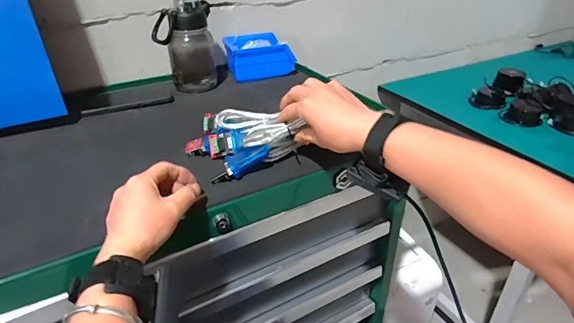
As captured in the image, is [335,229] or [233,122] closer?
[233,122]

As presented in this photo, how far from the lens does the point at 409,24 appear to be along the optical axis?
3.844 ft

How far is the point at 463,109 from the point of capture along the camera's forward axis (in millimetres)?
1002

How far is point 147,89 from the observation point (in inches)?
31.75

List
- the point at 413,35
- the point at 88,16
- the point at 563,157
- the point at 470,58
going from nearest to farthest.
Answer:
the point at 88,16
the point at 563,157
the point at 413,35
the point at 470,58

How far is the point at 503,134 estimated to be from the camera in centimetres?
88.4

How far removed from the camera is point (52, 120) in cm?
65.1

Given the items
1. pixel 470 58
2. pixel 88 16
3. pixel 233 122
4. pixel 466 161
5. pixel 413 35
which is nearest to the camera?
pixel 466 161

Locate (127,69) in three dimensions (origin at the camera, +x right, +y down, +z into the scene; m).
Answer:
(-0.337, -0.195, 0.820)

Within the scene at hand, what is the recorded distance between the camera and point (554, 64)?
53.43 inches

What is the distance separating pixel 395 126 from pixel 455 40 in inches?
41.87

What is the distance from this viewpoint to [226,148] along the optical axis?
0.54 meters

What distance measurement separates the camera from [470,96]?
1.08 metres

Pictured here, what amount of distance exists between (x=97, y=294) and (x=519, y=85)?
43.58 inches

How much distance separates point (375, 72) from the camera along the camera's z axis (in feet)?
3.97

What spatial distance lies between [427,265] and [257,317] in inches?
23.63

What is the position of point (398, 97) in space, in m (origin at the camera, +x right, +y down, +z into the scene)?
(0.320, -0.182, 1.112)

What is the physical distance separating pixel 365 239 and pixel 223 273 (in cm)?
25.7

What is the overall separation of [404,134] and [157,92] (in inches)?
22.64

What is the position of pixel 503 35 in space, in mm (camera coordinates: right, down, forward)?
(771, -446, 1383)

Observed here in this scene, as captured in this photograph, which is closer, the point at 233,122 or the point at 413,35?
the point at 233,122

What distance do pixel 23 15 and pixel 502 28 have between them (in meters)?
1.41
